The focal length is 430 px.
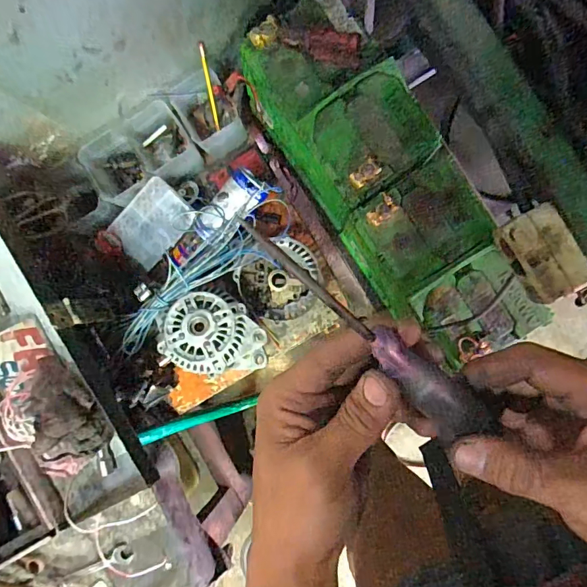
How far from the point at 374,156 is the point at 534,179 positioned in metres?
0.236

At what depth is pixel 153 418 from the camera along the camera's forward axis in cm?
78.7

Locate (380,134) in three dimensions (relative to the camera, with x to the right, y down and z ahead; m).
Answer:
(0.131, -0.239, 0.658)

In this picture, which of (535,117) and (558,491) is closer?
(558,491)

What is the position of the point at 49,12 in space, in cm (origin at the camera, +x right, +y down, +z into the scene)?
(-28.0, -32.1, 51.3)

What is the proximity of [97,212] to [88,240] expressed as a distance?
5.2 centimetres

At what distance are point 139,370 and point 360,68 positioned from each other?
58.2 centimetres

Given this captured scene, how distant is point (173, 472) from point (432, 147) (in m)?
0.699

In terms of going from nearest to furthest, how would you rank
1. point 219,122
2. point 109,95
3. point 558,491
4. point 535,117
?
1. point 558,491
2. point 535,117
3. point 109,95
4. point 219,122

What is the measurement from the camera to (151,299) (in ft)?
2.237

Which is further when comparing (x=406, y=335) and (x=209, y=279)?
(x=209, y=279)

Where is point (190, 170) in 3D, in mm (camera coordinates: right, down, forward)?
(-185, -218, 788)

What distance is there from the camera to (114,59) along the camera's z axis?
0.627 metres

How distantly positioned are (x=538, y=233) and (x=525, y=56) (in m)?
0.191

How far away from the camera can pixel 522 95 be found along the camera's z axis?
18.71 inches

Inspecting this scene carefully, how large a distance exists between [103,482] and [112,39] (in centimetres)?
63.5

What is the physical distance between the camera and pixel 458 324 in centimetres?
63.2

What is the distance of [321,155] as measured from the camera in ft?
2.152

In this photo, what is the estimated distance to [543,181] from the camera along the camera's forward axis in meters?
0.471

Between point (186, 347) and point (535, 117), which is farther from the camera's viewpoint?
point (186, 347)

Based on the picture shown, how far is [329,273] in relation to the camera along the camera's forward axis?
785mm

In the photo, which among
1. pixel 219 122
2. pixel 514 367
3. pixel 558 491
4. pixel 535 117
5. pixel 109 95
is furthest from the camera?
pixel 219 122

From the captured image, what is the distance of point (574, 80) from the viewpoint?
45.8cm
